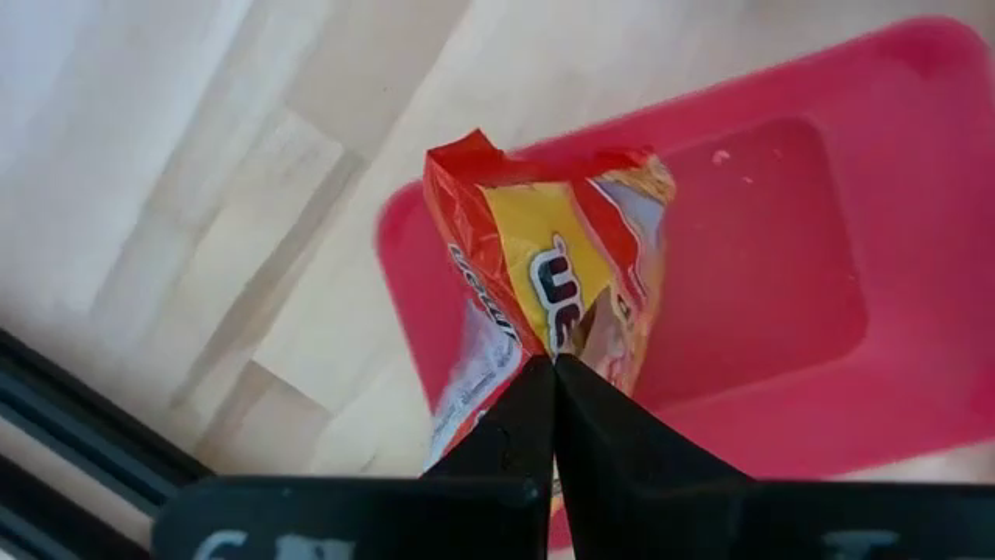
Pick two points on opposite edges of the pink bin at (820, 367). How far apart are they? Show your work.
Physical size ≈ 17.5 cm
Edge pixels: (746, 76), (874, 463)
Apparent size = √((874 − 746)² + (463 − 76)²) = 408 px
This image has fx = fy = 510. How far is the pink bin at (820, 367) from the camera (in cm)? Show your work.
Distance from the camera = focal length × physical size / apparent size = 510 × 17.5 / 408 = 21.9 cm
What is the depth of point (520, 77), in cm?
21.2
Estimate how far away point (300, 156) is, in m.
0.219
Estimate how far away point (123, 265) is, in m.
0.229
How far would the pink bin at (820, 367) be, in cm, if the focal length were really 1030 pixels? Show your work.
Distance from the camera = focal length × physical size / apparent size = 1030 × 17.5 / 408 = 44.2 cm
